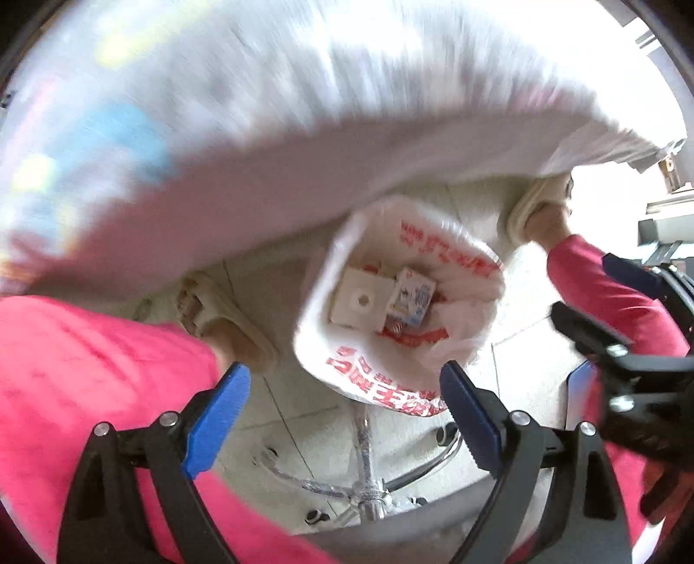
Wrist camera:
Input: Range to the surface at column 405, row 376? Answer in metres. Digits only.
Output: 0.372
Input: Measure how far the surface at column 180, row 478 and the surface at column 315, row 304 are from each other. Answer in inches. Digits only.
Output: 10.1
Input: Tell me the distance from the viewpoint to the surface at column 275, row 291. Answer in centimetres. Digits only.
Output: 51.3
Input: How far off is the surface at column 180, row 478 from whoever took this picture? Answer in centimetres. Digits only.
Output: 4.4
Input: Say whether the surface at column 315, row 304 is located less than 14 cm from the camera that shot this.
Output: Nope.
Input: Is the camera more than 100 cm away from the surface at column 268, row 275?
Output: Nope.
